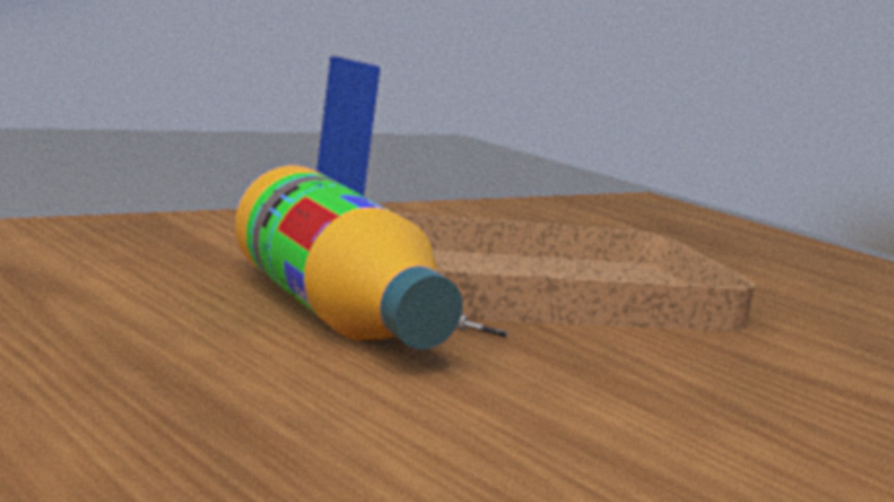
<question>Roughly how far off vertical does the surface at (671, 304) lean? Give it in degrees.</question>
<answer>0°</answer>
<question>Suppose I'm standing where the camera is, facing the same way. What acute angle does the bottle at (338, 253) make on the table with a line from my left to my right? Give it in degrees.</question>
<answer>59°</answer>
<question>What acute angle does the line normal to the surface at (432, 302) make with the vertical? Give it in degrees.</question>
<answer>90°</answer>
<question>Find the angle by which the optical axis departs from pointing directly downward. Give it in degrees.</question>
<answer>76°</answer>
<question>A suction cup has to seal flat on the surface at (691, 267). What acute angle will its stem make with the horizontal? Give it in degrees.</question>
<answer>0°</answer>
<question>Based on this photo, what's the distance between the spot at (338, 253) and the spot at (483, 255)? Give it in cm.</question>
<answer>20 cm</answer>
